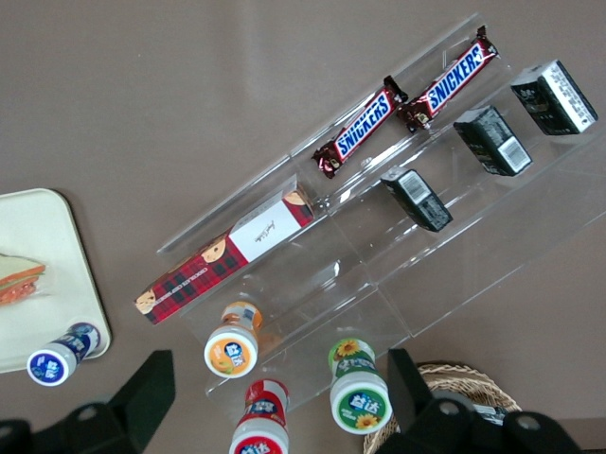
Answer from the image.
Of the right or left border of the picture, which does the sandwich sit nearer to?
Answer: left
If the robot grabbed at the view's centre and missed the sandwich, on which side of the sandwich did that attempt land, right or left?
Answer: right
